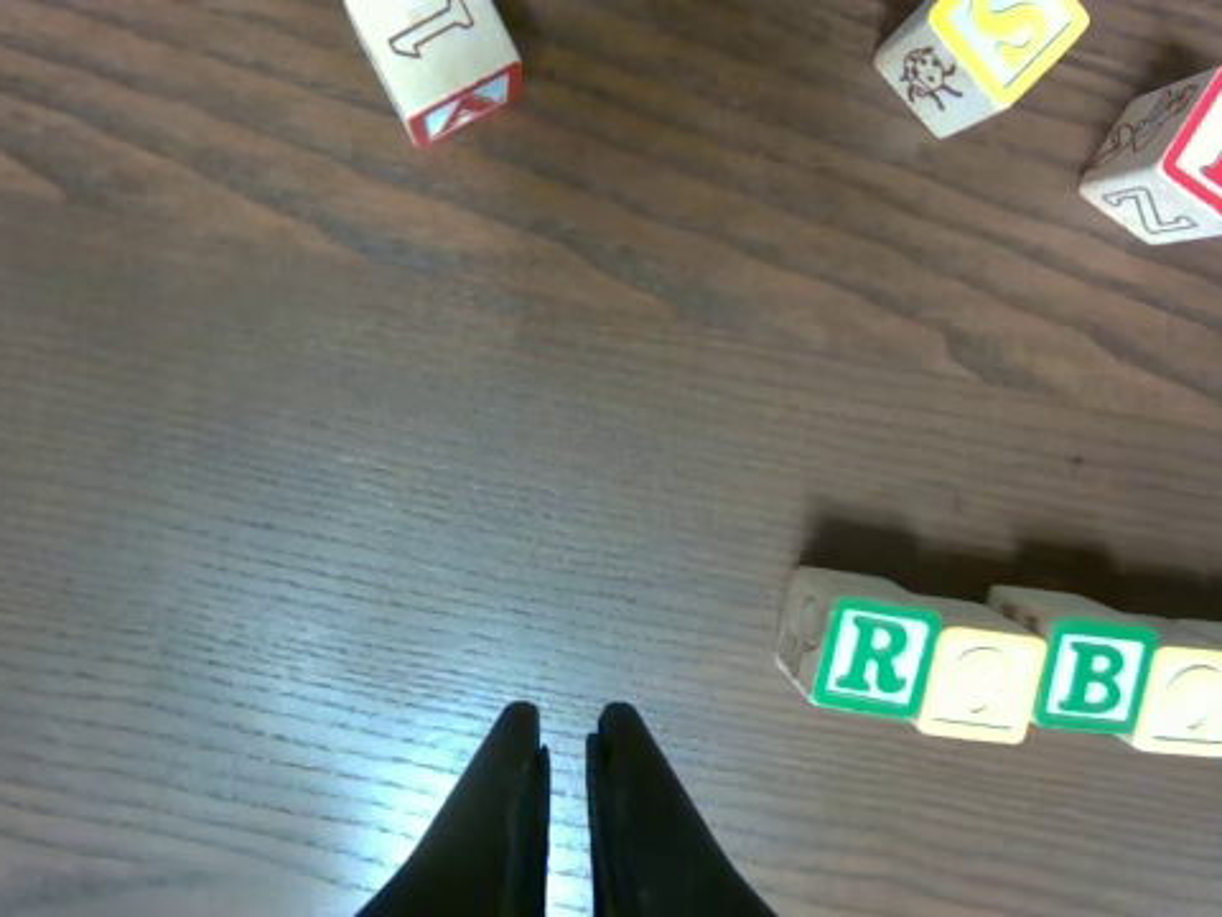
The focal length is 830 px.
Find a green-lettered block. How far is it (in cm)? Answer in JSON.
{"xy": [879, 632], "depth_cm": 20.9}
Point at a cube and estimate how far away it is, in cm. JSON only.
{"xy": [989, 650], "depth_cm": 21.2}
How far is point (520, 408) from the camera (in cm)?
22.6
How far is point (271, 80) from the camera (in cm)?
21.0
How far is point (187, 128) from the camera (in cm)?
21.0
